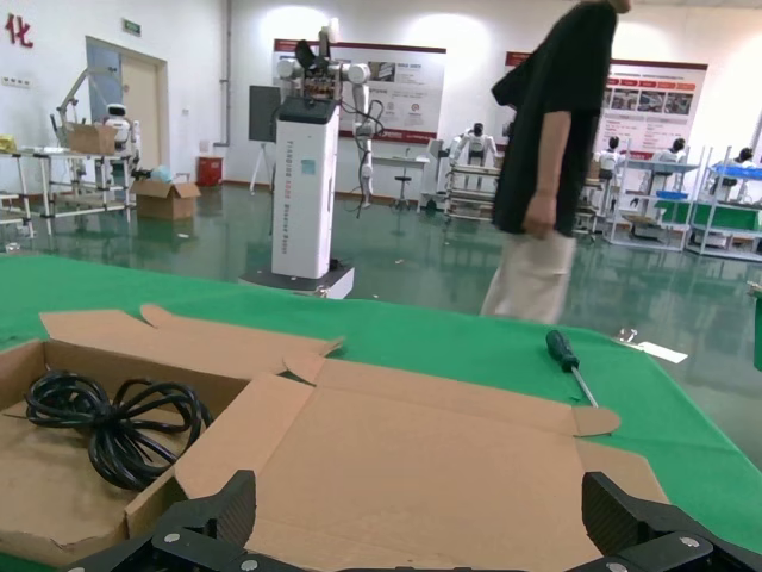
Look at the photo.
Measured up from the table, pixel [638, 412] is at 0.0 inches.
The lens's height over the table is 10.6 inches.
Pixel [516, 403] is 2.1 inches above the table.
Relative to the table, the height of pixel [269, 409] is 2.3 inches.
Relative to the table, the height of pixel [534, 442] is 2.0 inches.
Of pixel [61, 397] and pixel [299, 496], pixel [299, 496] is higher.
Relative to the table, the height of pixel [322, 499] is 1.9 inches.
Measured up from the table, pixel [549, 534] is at 1.8 inches.
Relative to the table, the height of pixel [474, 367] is 0.0 inches.
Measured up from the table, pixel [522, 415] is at 2.1 inches.
